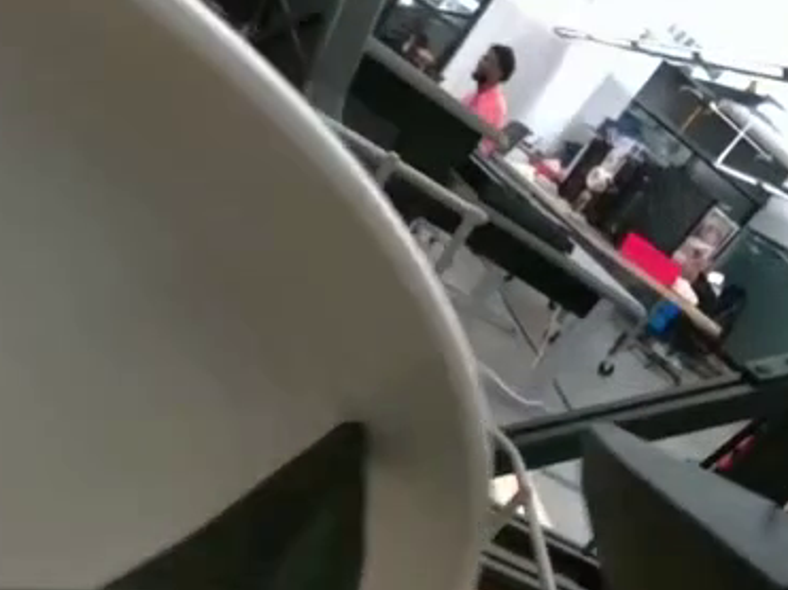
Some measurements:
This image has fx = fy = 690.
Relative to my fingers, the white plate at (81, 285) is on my left.
